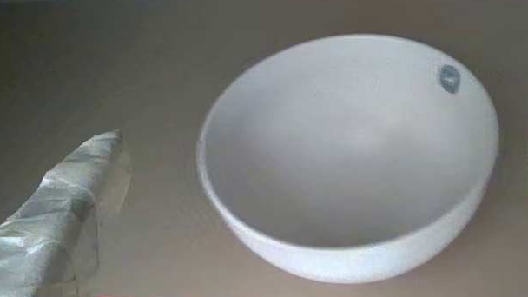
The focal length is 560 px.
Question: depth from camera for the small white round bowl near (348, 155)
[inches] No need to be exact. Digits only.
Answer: 11

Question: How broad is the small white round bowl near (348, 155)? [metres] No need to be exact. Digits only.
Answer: 0.12

